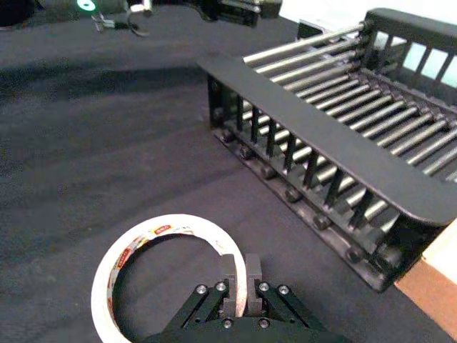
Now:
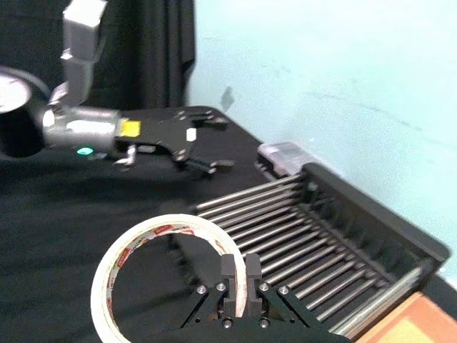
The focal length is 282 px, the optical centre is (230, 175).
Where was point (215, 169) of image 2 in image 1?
[260, 9]
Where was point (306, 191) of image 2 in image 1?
[372, 51]
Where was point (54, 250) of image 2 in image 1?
[77, 142]
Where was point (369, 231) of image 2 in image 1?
out of view
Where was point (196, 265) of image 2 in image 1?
[256, 106]
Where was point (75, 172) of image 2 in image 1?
[86, 70]
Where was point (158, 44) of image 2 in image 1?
out of view
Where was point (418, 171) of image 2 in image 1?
out of view
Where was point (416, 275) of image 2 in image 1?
out of view
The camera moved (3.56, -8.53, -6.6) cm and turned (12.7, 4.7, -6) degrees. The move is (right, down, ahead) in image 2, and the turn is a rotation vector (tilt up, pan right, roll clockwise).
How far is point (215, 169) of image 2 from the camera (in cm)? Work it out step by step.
Match in image 1: (260, 9)
Lens distortion: small
Without the rotation = (260, 9) rotated by (-12.7, -4.7, 6) degrees = (247, 88)
Disparity in y = 88 - 169 = -81 px
Pixels from centre = 88 - 175 = -87 px
Depth = (focal length * move down - pixels from centre * move ahead) / disparity = (282 * (-8.53) - (-87) * (-6.6)) / (-81) = (-2405.46 - 574.2) / (-81) = -2979.66 / (-81) = 36.8 cm
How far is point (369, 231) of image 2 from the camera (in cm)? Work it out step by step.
Match in image 1: out of view, so can't triangulate
Depth by eye ≈ 37.4 cm
